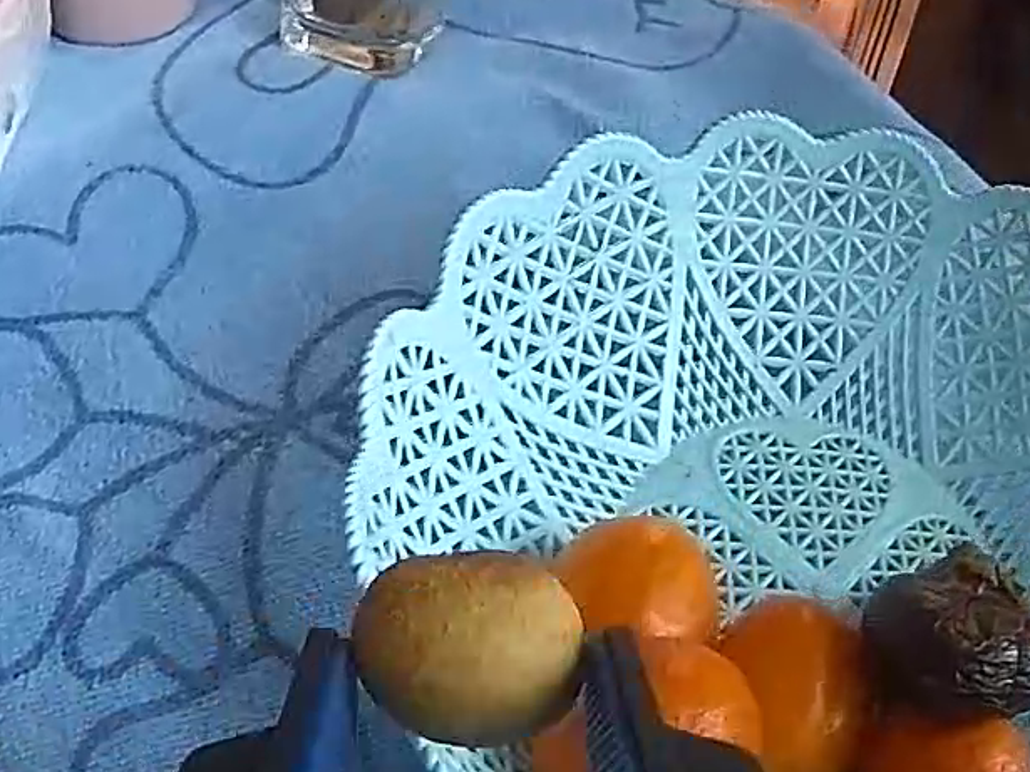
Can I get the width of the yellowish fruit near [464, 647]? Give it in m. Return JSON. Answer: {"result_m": 0.026}
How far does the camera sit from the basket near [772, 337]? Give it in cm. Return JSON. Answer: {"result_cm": 26.5}
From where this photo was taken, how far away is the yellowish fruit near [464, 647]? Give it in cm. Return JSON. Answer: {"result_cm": 11.4}
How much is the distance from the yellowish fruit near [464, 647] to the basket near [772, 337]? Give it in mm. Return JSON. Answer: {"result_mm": 177}
